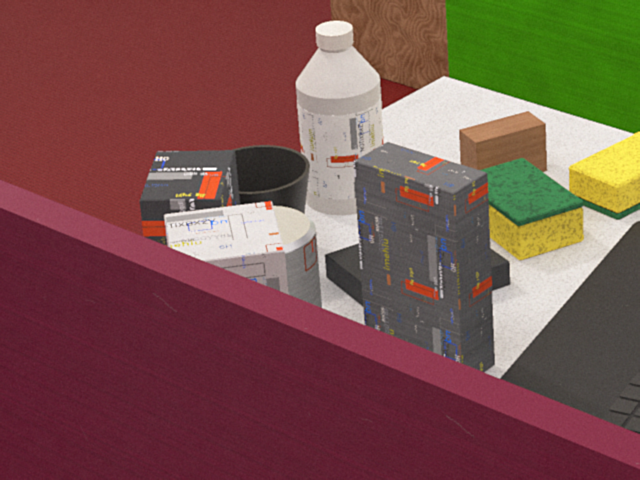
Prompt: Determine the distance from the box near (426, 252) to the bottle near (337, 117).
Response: 0.27 meters

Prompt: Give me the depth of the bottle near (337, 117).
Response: 1.97 meters

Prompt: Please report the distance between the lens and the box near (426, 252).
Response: 1.73 meters

